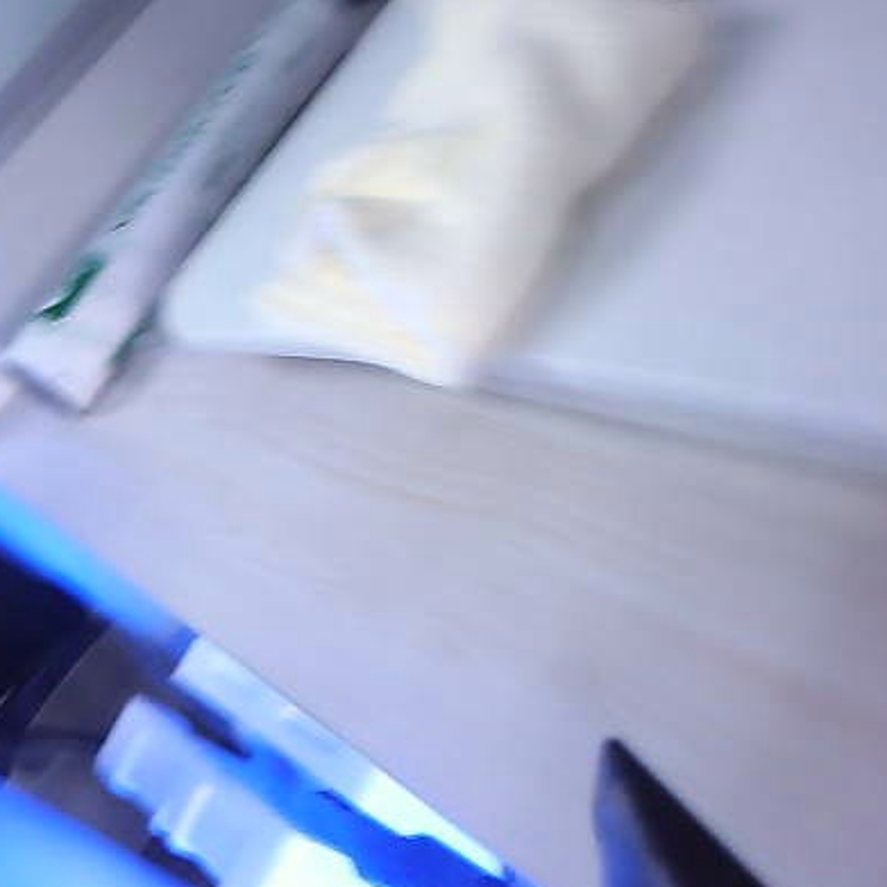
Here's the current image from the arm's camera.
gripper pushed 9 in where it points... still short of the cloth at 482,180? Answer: yes
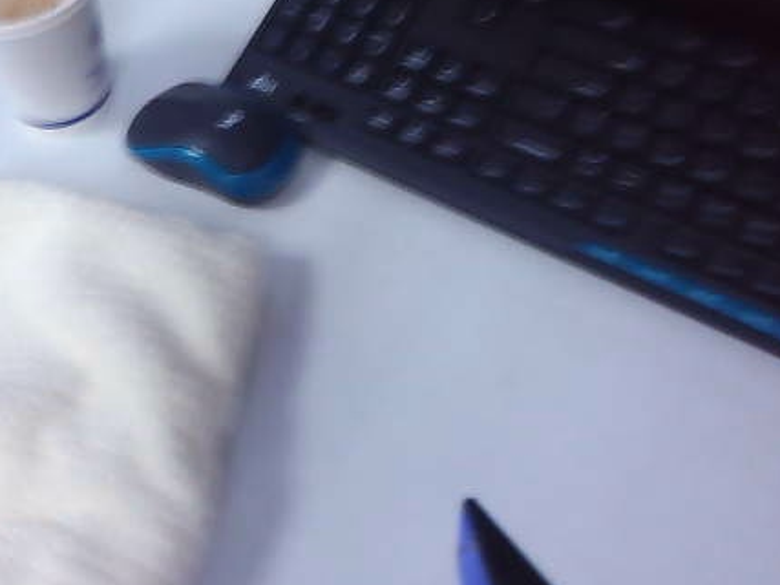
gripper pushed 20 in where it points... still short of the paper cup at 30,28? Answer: no
